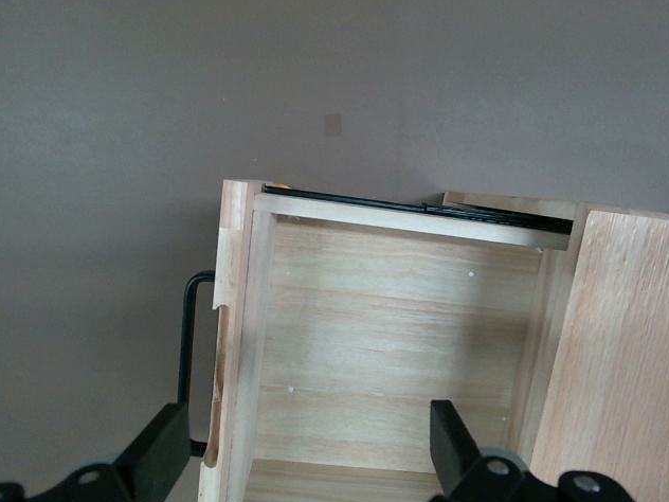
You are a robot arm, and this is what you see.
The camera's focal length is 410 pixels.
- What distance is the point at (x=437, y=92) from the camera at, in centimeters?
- 57.9 centimeters
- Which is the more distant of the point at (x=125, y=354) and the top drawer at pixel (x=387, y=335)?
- The point at (x=125, y=354)
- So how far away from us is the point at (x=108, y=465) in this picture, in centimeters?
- 10.5 centimeters
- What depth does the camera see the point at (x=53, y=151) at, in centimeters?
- 57.0 centimeters
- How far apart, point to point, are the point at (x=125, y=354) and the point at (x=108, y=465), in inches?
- 23.0 inches
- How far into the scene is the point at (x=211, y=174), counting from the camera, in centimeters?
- 58.4 centimeters
